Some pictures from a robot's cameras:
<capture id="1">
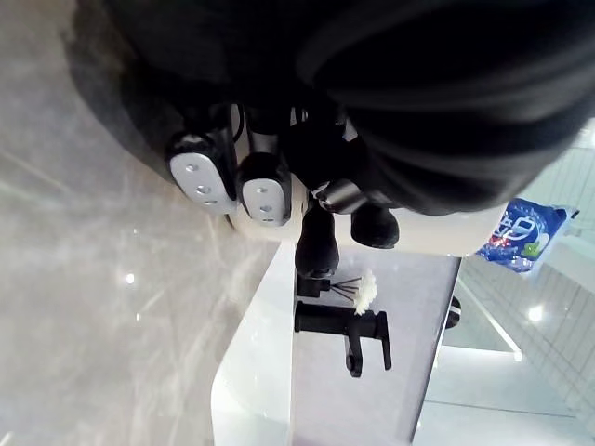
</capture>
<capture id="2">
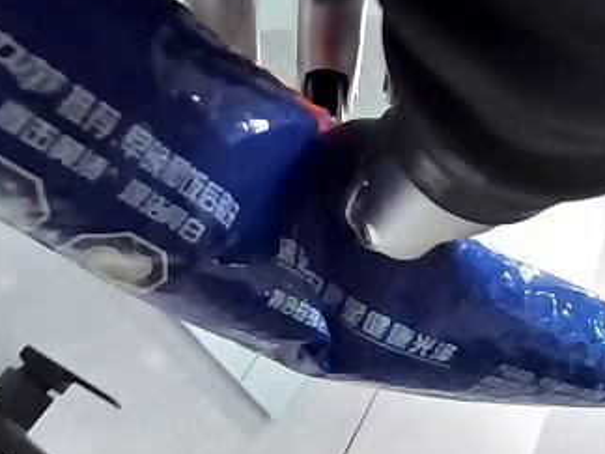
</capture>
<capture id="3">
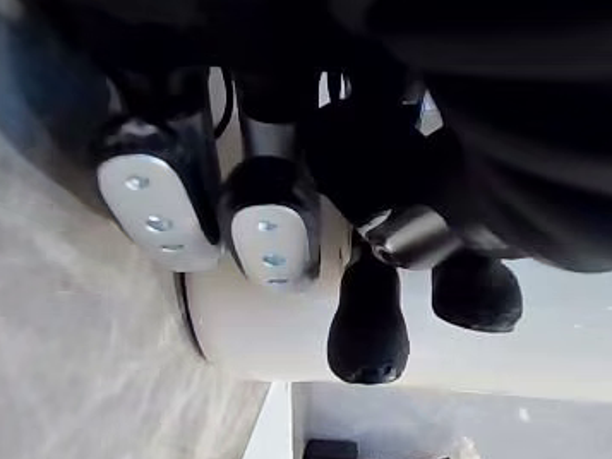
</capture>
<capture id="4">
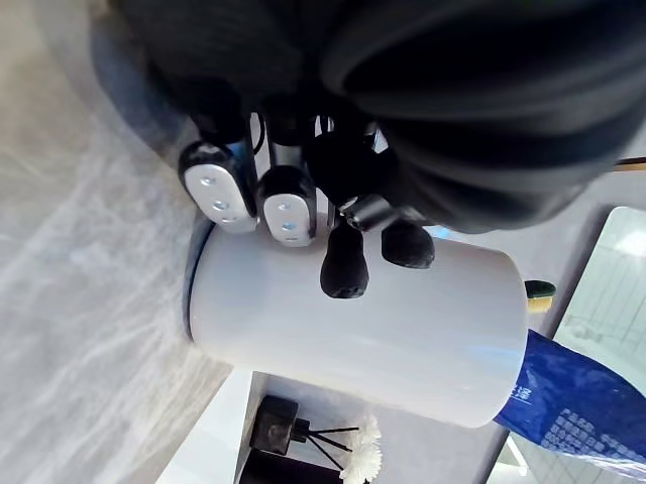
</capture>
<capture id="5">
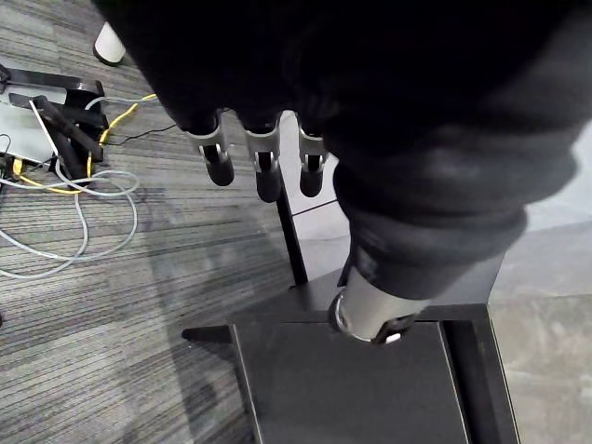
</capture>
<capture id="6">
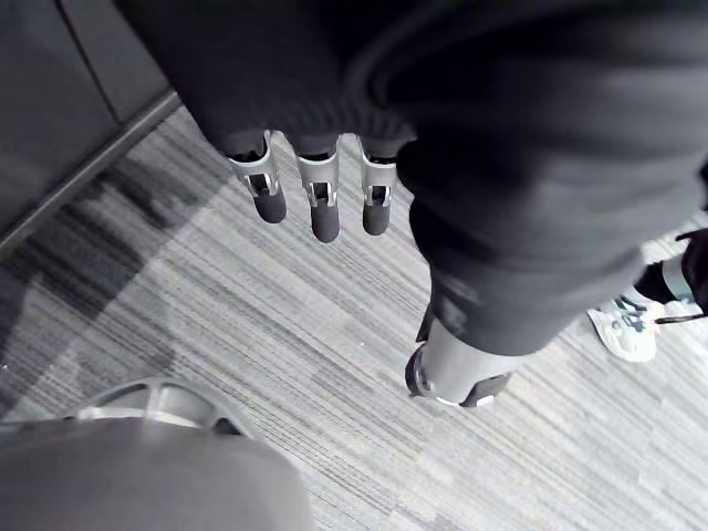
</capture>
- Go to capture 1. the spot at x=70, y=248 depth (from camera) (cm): 6.6
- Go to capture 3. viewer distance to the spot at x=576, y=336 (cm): 13.6
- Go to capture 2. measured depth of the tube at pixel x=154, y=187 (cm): 9.4
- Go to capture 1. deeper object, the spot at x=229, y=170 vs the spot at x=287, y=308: spot at x=287, y=308
